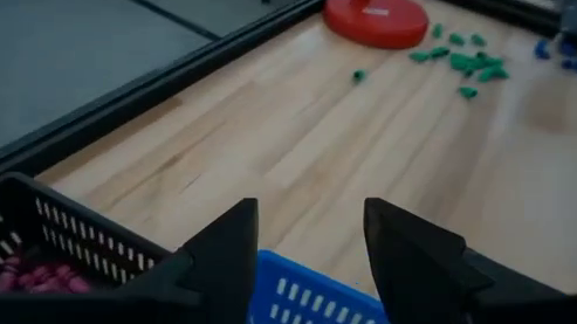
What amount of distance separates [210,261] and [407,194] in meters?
0.277

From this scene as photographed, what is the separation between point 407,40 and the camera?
19.58 inches

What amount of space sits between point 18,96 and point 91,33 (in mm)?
595

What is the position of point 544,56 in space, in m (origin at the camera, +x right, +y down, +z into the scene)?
(0.363, -0.149, 0.533)

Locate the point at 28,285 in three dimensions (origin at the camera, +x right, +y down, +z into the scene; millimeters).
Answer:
(-153, 73, 220)

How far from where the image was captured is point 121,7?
7.338 ft

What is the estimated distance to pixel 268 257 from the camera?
19.8 cm

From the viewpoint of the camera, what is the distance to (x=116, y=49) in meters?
1.913

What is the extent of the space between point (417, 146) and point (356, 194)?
3.74 inches

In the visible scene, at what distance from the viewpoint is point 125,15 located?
7.135 feet

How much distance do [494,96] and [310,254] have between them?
32.3cm

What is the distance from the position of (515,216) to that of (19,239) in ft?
1.202

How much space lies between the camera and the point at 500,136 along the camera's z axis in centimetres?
39.3

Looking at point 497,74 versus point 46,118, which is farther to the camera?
point 46,118

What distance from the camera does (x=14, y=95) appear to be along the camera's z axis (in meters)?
1.578

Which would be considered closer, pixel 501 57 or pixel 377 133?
pixel 377 133

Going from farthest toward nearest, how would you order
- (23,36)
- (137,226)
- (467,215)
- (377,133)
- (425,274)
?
(23,36), (377,133), (467,215), (137,226), (425,274)

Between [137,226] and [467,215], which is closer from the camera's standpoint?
[137,226]

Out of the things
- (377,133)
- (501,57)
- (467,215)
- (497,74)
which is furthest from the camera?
(501,57)

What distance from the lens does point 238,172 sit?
0.314 m

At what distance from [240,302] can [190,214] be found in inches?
8.18

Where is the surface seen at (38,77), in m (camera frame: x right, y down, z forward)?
(-1.136, -0.382, 1.679)

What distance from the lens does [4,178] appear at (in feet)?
0.704
